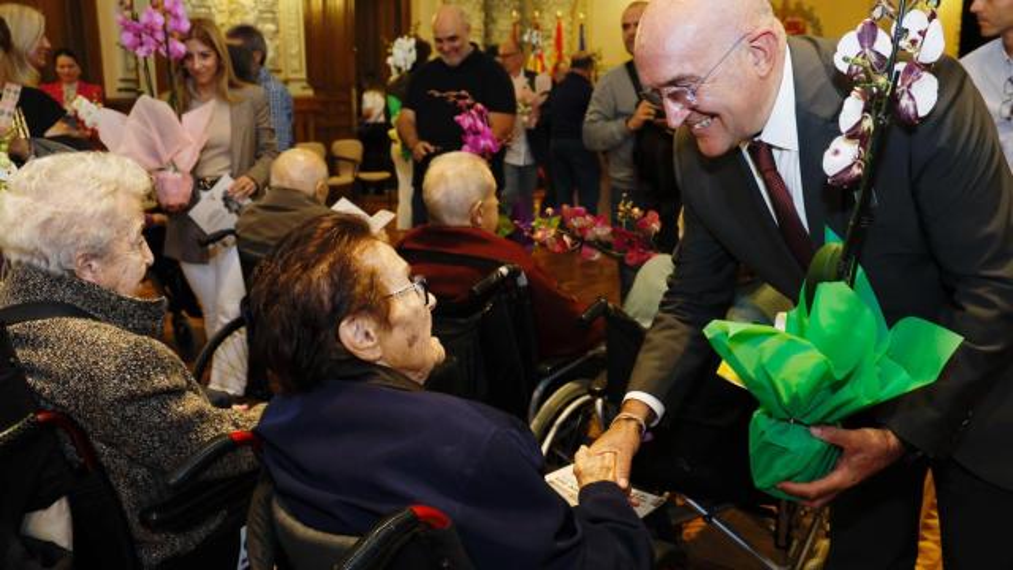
- From end to end, how long is the paper card at (573, 490)?
Options: 0.22 m | 0.09 m | 0.36 m | 0.14 m
- 0.22 m
- From where this photo was taken, how far away is the blonde woman at (216, 162)?
Options: 4.99 m | 2.62 m
- 4.99 m
- Need to know the nearer one: the green wrapping paper at (823, 374) or the paper card at (573, 490).
Options: the paper card | the green wrapping paper
- the green wrapping paper
